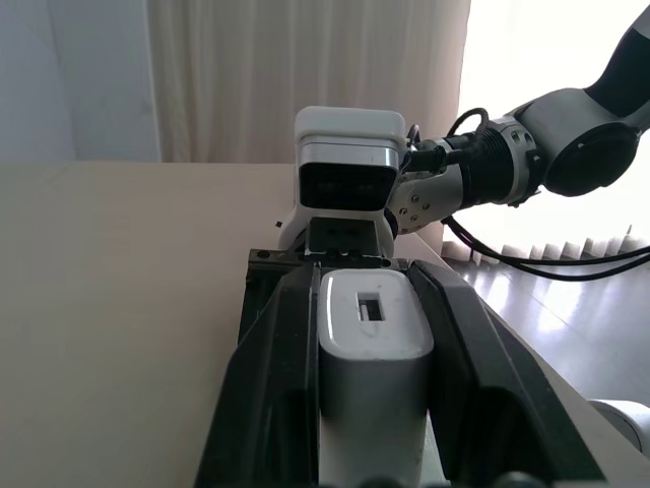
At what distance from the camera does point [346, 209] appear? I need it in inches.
7.4 in.
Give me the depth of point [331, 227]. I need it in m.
Estimated at 0.191 m.
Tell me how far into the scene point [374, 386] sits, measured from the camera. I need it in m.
The depth is 0.072 m.
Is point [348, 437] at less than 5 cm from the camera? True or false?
False
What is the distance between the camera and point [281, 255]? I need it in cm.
The depth is 18.5 cm.
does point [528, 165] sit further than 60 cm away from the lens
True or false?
False
